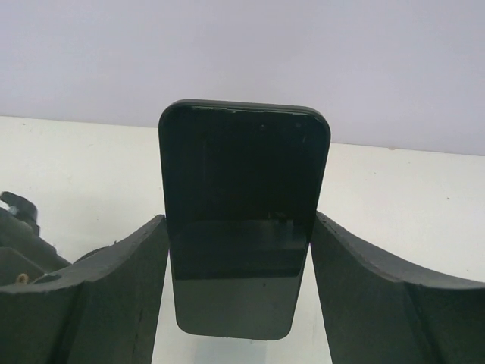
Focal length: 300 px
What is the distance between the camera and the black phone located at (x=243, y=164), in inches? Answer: around 5.0 in
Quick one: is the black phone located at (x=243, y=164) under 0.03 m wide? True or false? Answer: false
